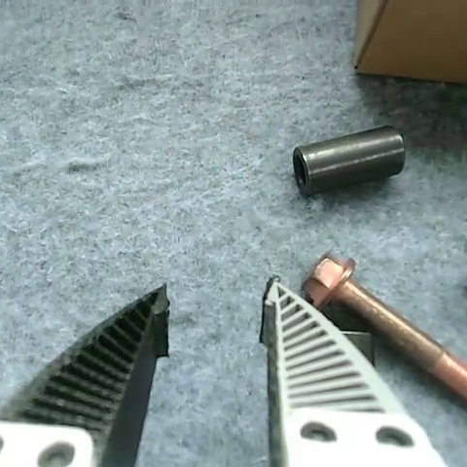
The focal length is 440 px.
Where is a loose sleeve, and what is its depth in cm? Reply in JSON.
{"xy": [349, 159], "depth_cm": 14.9}
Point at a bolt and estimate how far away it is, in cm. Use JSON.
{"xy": [408, 341], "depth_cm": 13.6}
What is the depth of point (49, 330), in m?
0.158
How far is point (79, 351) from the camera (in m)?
0.099
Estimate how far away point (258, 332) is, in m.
0.150
